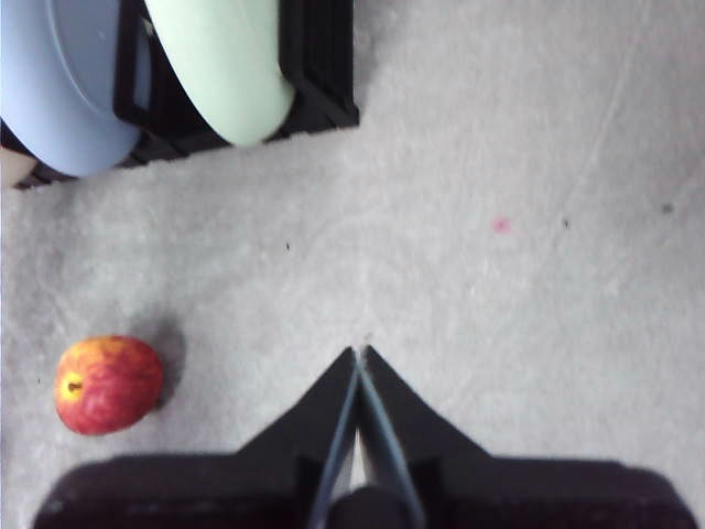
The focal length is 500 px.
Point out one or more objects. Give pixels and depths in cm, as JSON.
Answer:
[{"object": "apple", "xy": [107, 384], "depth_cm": 36.4}]

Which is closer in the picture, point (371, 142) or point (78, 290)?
point (371, 142)

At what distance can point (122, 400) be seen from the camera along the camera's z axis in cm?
36.9

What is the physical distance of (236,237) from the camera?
0.400 meters

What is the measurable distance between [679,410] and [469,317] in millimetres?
119

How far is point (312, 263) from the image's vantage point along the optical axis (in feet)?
1.201

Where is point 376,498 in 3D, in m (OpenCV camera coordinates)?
(0.002, 0.035, 0.075)

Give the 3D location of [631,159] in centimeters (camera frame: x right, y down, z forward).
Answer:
(15.4, -5.9, 28.5)

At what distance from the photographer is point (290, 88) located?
324mm

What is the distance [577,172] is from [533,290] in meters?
0.075

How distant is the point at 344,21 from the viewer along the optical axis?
0.363 meters

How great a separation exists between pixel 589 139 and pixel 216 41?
215 millimetres

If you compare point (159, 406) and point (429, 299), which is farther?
point (159, 406)

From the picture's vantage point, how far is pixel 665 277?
0.889ft

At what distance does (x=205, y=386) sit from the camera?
39.4cm

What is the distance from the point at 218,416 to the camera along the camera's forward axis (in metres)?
0.385

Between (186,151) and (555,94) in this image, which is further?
(186,151)

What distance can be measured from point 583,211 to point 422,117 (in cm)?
12.4
